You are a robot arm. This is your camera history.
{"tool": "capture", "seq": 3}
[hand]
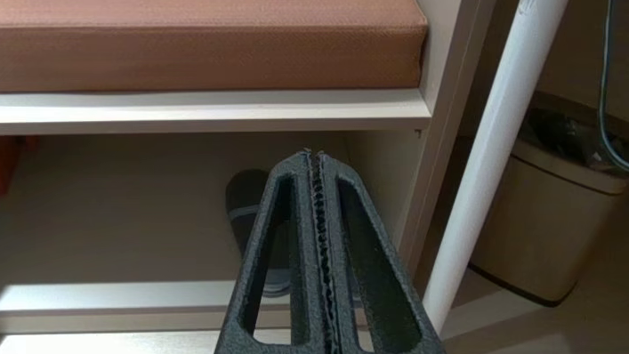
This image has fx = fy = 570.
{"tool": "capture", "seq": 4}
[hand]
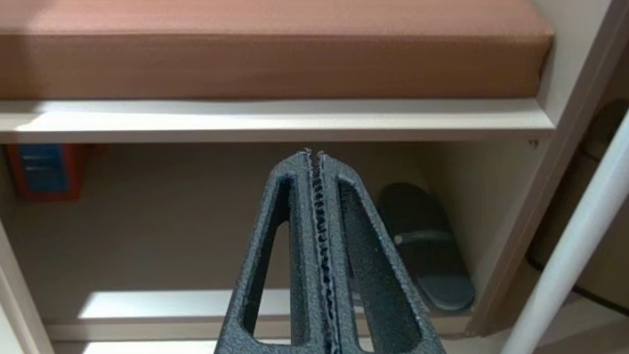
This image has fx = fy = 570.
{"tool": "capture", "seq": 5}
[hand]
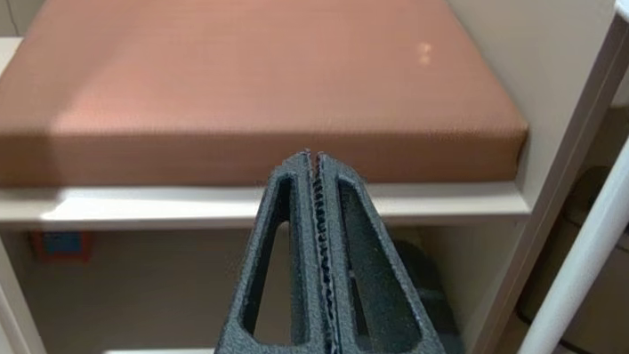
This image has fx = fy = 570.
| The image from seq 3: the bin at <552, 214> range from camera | 92 centimetres |
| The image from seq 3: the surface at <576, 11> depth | 113 centimetres |
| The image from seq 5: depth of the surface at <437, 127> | 73 centimetres |
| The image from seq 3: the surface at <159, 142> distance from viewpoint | 115 centimetres |
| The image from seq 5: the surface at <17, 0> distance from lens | 99 centimetres |
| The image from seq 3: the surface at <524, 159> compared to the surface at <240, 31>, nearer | the surface at <240, 31> |
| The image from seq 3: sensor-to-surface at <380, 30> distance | 67 centimetres |
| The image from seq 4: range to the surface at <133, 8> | 64 centimetres |
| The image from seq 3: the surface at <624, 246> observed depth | 113 centimetres |
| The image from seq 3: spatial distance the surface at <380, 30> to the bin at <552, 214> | 44 centimetres |
